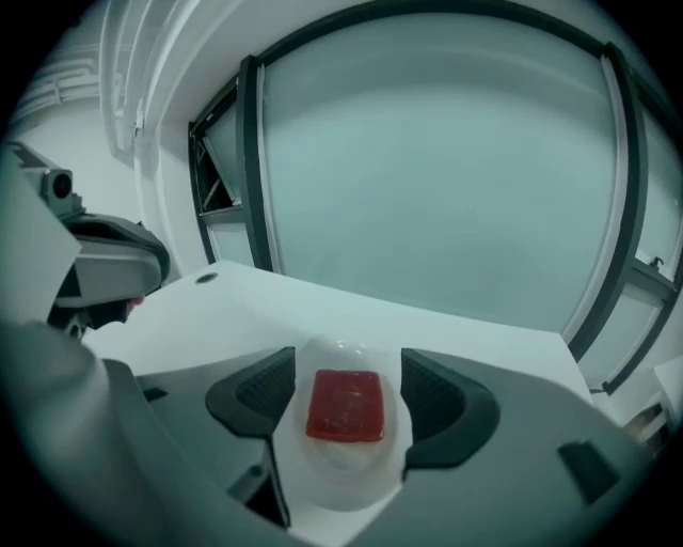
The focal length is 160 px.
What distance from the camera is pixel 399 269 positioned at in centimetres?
64.7

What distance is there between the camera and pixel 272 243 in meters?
0.866

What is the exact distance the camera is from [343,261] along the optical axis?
2.453ft

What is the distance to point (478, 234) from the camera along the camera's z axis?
1.490 feet

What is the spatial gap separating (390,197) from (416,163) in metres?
0.147

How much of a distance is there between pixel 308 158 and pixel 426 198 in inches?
19.72

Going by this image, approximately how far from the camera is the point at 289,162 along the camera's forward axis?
639mm

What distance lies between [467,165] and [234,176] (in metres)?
1.561

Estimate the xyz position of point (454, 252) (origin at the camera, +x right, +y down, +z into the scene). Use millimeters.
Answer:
(393, -74, 520)

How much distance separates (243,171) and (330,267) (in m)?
0.648

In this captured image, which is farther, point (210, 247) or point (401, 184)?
point (210, 247)

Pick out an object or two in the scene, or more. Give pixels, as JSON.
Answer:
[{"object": "meat", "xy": [345, 405]}, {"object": "frosted glass wall", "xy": [448, 182]}, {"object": "plate", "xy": [342, 475]}]

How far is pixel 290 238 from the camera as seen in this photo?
827mm

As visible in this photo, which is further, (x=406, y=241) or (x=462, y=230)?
(x=406, y=241)

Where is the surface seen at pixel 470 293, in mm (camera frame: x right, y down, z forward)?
(493, 80, 545)

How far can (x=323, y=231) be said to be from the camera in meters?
0.722

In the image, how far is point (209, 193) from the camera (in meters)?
1.093
